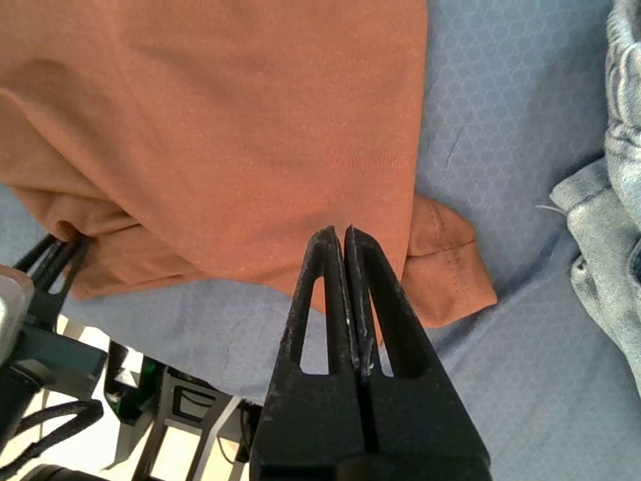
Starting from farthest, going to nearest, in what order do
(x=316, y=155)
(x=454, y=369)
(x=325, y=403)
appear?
(x=454, y=369)
(x=316, y=155)
(x=325, y=403)

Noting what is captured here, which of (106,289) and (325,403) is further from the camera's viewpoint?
(106,289)

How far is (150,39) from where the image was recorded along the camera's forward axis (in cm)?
19.9

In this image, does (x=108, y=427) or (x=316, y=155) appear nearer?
(x=316, y=155)

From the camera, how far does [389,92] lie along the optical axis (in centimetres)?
21.6

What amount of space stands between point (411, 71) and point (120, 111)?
0.151 metres

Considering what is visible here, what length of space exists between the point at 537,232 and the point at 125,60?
0.236 m

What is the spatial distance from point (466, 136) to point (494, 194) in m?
0.037

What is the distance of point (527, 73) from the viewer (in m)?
0.220

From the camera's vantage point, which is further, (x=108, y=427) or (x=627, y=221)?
(x=108, y=427)

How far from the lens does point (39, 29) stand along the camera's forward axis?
20.8cm

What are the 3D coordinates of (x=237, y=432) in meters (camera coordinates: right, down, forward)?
(-0.184, 0.424, 0.931)

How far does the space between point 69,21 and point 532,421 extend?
0.364m

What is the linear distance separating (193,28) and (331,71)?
69 millimetres

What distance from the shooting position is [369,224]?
21.6 cm

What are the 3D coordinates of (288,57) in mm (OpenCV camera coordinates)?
(-16, -91, 213)

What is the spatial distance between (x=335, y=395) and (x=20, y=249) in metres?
0.304

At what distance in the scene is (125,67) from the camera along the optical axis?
0.665 ft

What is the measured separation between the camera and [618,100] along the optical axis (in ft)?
0.579

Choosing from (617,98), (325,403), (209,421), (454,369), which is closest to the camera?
(325,403)

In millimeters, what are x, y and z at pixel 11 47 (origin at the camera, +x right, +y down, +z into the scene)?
(-158, -99, 212)

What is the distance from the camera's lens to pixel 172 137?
0.218 meters

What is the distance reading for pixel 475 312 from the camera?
0.268 metres
